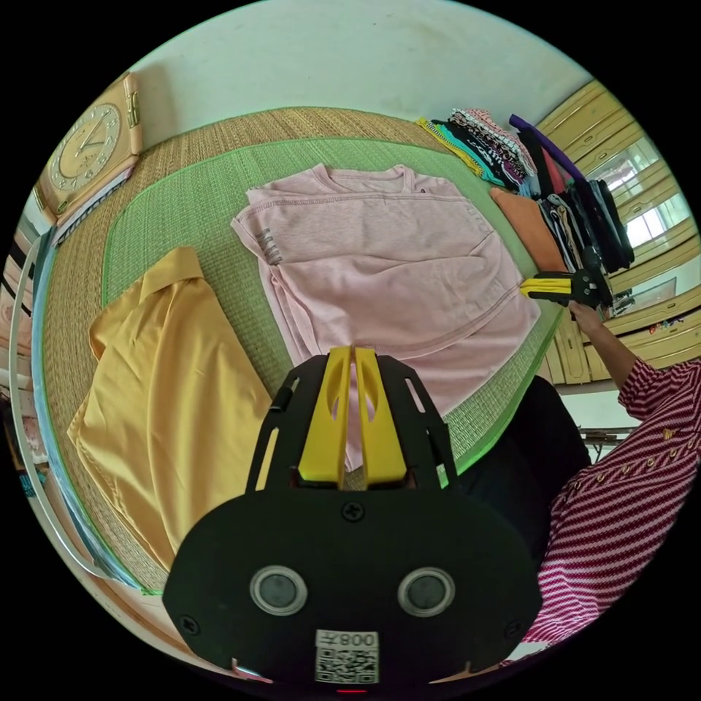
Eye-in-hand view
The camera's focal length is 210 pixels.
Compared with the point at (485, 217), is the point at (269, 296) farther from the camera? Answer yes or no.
No.
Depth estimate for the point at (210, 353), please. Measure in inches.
Its depth is about 7.4 inches.
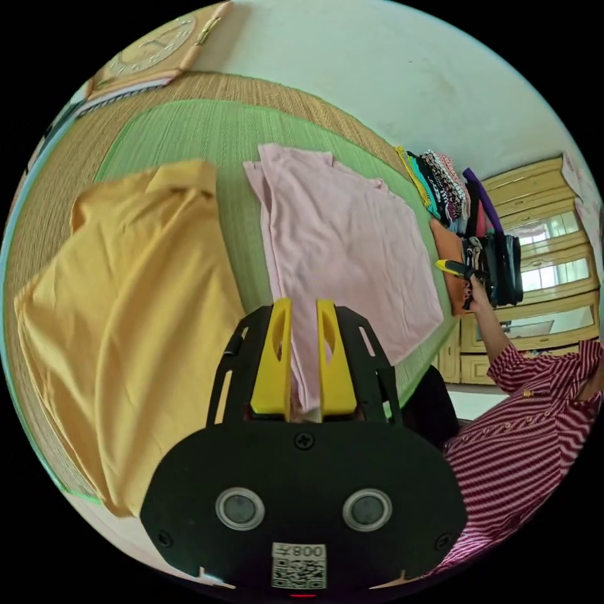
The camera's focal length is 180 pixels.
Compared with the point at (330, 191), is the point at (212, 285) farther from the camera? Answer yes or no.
No.
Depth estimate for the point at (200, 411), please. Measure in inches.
Its depth is about 5.6 inches.
